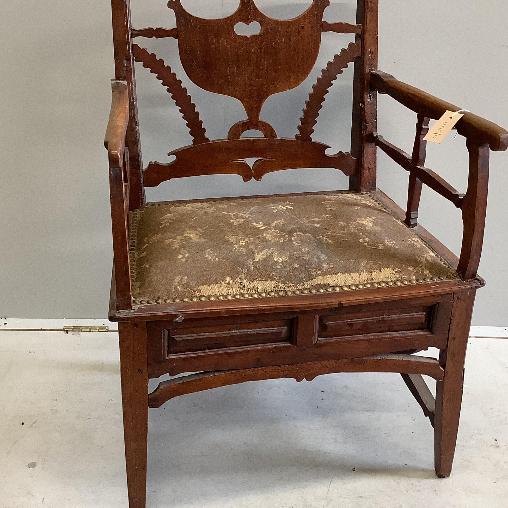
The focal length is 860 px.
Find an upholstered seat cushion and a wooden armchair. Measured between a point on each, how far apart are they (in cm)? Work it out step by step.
Upholstered seat cushion: pixel (273, 247), depth: about 143.9 cm
Wooden armchair: pixel (283, 241), depth: about 145.9 cm
Gap across the image: about 1.9 cm
Depth gap = 145.9 - 143.9 = 2.0 cm
Total distance = sqrt(gap across the image^2 + depth gap^2) = sqrt(1.9^2 + 2.0^2) = 2.8 cm
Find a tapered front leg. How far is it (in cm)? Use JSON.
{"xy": [134, 416], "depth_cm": 140.5}
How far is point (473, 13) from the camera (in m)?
1.820
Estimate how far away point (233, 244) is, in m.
1.445
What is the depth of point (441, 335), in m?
1.469
